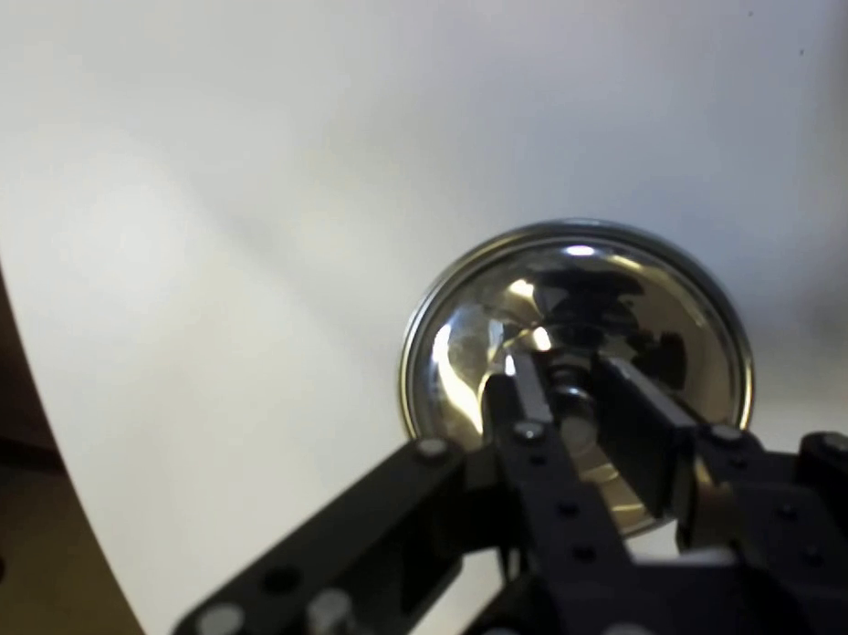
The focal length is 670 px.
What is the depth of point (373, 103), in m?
0.168
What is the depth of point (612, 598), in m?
0.078
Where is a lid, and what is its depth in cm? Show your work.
Position in the image: (570, 281)
Edges: (405, 343), (737, 316)
Size in pixels = √((737 − 405)² + (343 − 316)²) = 333 px
Real size ≈ 8.6 cm
Distance from the camera = focal length × real size / size in pixels = 670 × 8.6 / 333 = 17.3 cm
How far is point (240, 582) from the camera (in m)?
0.089
